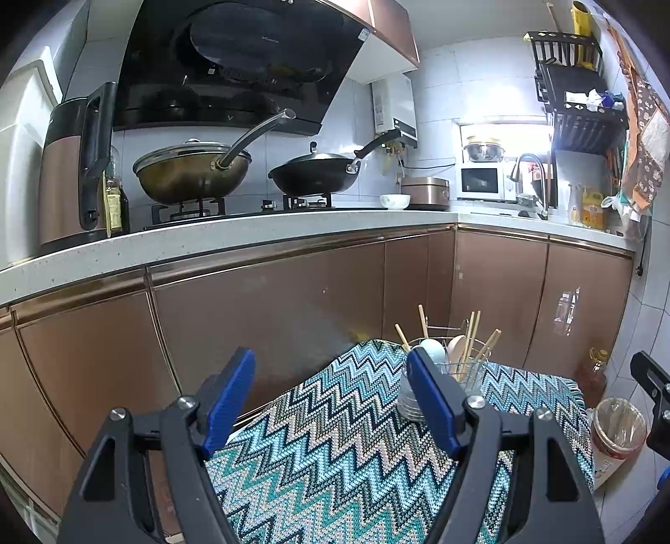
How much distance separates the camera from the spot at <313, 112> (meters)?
It's about 0.965 meters away.
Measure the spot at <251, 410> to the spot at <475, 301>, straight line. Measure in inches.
Somewhere around 42.0 inches.
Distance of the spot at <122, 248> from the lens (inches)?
Roughly 10.3 inches from the viewpoint.
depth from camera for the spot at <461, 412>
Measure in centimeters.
Estimated at 7.2 centimeters.
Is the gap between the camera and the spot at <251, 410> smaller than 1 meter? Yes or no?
Yes
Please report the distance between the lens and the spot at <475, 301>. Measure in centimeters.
It's 108.5 centimeters away.
